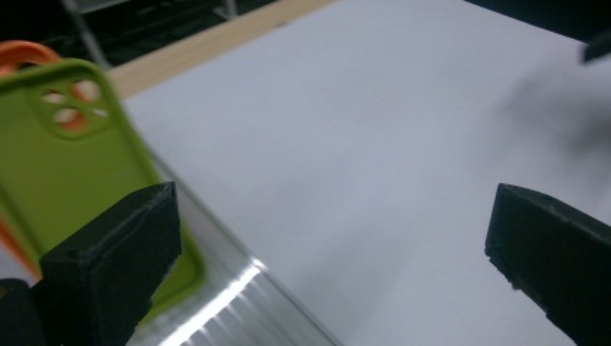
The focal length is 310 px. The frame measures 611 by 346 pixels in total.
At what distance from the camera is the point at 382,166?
0.947 ft

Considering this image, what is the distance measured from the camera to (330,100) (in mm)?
344

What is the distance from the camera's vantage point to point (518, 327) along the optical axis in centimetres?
20.7

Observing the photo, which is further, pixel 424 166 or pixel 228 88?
pixel 228 88

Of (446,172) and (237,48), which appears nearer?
(446,172)

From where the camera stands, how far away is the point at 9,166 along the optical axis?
0.562 ft

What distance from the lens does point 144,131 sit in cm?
30.3

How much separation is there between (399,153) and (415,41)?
216 mm

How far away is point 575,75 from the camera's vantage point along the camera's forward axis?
39.2 centimetres

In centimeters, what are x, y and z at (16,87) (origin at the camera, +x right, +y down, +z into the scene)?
(-16.0, -4.8, 17.2)

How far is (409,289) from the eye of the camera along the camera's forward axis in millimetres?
220

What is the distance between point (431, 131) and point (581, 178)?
5.53 inches

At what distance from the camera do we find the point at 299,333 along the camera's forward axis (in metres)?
0.20

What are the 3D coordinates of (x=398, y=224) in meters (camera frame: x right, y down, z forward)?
(0.075, 0.041, 0.252)

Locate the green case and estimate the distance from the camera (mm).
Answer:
[74,160], 183 mm

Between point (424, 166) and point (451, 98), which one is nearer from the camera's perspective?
point (424, 166)

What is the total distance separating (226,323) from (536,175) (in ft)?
0.97

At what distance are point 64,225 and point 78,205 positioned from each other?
0.044 feet
